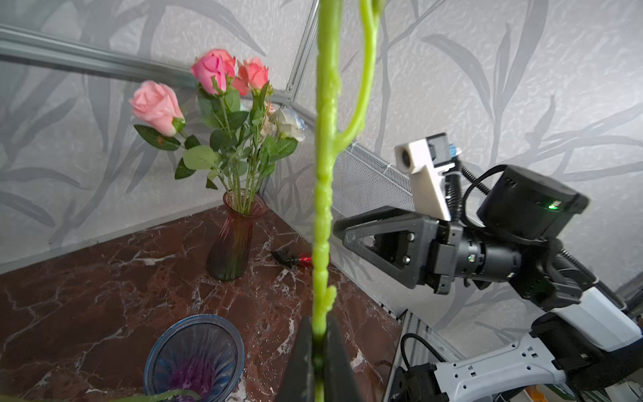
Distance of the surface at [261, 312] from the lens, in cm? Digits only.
56.9
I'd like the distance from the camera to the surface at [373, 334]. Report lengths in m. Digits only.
0.654
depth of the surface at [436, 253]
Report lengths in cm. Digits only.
20.9
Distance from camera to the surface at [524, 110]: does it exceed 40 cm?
Yep
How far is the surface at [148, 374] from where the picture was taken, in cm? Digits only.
23.2
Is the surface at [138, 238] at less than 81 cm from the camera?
Yep
